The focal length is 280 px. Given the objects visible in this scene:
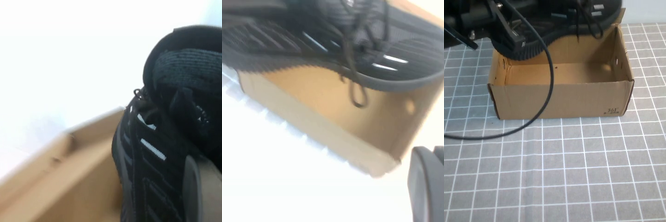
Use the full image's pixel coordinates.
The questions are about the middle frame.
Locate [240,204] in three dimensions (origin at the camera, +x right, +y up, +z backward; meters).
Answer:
(-0.156, -0.158, -0.466)

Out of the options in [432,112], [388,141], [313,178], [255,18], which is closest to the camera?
[255,18]

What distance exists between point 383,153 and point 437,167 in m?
0.322

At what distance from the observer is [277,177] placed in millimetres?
495

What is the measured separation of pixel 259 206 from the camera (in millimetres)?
470

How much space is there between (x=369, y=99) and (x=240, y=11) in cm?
36.8

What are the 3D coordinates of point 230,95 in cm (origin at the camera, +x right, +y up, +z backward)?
(-20.5, 3.0, -55.1)

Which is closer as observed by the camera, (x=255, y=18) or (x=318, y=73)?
(x=255, y=18)

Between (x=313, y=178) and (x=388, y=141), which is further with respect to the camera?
(x=388, y=141)

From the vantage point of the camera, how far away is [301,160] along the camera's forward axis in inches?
20.23

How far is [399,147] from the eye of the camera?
46.5 centimetres

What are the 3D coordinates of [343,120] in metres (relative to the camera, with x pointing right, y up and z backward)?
(0.021, -0.018, -0.550)

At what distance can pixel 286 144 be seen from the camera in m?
0.524

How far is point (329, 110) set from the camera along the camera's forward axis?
0.553m

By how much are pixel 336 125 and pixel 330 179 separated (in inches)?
5.33

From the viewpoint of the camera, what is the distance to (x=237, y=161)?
0.497 metres

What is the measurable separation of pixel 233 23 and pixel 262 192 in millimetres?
312

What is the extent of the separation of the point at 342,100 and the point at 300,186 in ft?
0.620

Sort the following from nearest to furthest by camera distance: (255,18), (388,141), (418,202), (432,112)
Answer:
(418,202), (255,18), (432,112), (388,141)

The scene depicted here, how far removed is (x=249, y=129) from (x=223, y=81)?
0.121m

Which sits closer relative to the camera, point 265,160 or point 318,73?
point 265,160

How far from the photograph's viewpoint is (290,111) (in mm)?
490

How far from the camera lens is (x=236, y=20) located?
0.265 m
